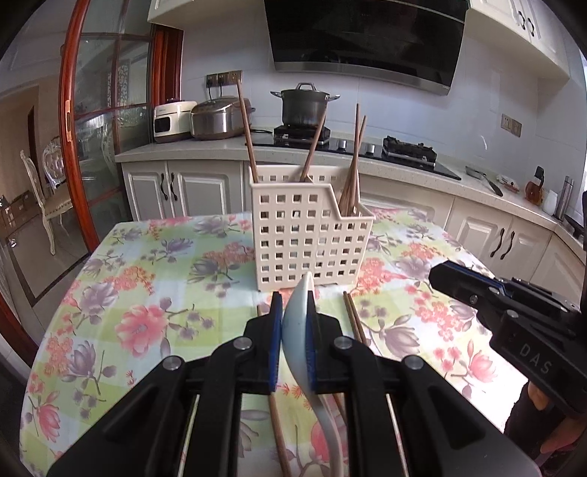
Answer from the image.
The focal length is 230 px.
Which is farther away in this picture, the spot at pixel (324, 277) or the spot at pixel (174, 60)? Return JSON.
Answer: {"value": "spot at pixel (174, 60)"}
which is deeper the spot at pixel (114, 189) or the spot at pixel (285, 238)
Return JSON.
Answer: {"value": "spot at pixel (114, 189)"}
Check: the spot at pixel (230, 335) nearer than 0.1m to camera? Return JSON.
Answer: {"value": false}
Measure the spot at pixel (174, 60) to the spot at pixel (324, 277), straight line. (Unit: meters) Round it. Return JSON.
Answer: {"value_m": 1.70}
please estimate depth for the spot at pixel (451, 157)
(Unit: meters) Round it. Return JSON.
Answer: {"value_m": 1.03}
